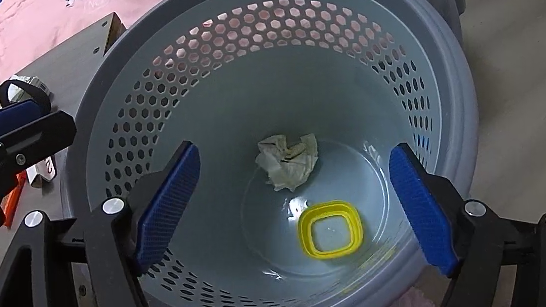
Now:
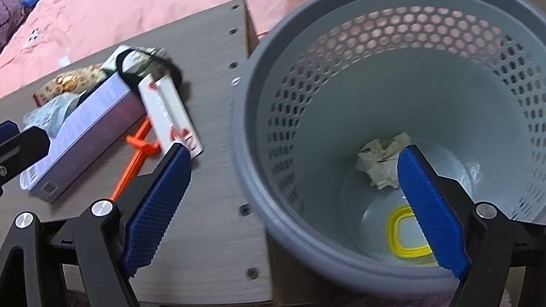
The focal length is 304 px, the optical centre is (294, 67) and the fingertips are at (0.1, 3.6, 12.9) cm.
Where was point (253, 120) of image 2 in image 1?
[85, 146]
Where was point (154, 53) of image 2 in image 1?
[28, 82]
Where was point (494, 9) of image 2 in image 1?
out of view
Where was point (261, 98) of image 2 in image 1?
[96, 122]
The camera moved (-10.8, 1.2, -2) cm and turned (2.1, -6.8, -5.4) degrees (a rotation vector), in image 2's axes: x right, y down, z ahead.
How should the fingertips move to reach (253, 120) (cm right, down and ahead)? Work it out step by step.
Same point in image 1: (85, 146)
Lens distortion: too large to triangulate
Depth by eye ≈ 21.0 cm
Right of the camera = (x − centre x) × depth ÷ focal length = (253 − 294) × 21.0 ÷ 304 = -2.8 cm
Down from the camera = (y − centre y) × depth ÷ focal length = (120 − 67) × 21.0 ÷ 304 = 3.7 cm
Offset = (right, down, depth) − fingertips = (-2.8, 3.7, 21.0) − (0.1, 3.6, 12.9) = (-2.9, 0.1, 8.1) cm
Between the fingers? no
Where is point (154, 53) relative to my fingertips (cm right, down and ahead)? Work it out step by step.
Same point in image 1: (28, 82)
Lens distortion: too large to triangulate
Depth by eye ≈ 27.2 cm
Right of the camera ≈ -13.6 cm
Down from the camera ≈ -1.3 cm
Offset = (right, down, depth) − fingertips = (-13.6, -1.3, 27.2) − (0.1, 3.6, 12.9) = (-13.7, -4.9, 14.3) cm
Between the fingers? no
